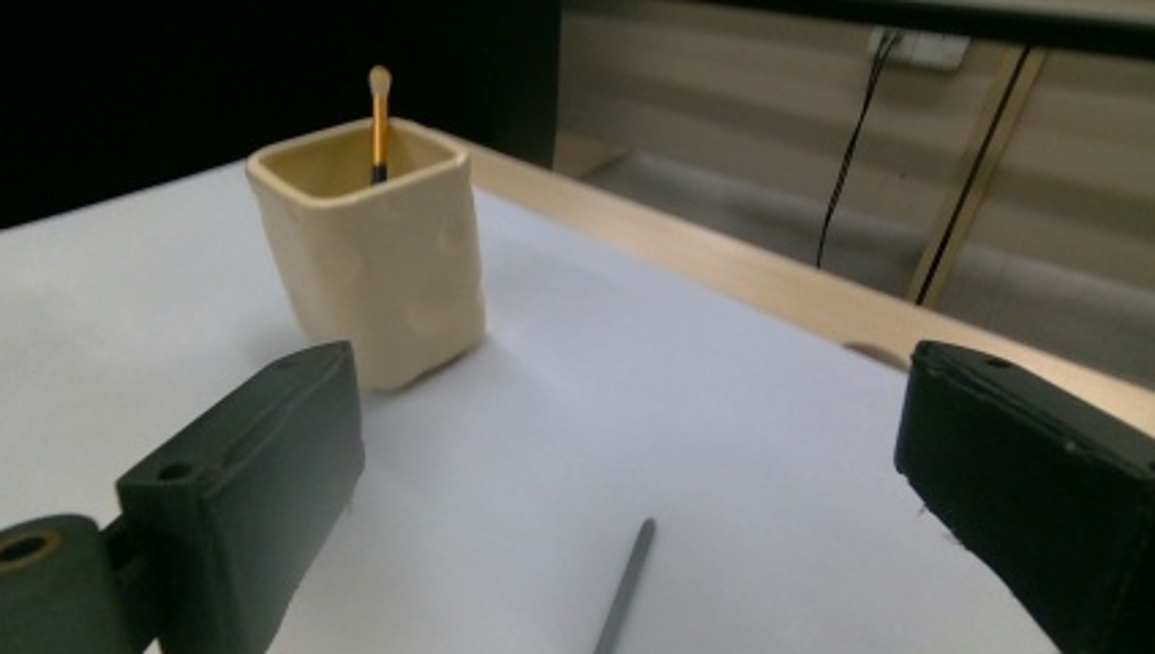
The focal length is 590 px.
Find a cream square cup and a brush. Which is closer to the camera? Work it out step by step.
Cream square cup: at (371, 241), depth ≈ 25.1 cm
Brush: at (380, 74), depth ≈ 30.1 cm
Depths: 25.1 < 30.1
Closer to the camera: cream square cup
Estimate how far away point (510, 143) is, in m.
1.25
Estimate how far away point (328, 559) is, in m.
0.23
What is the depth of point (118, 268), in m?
0.40
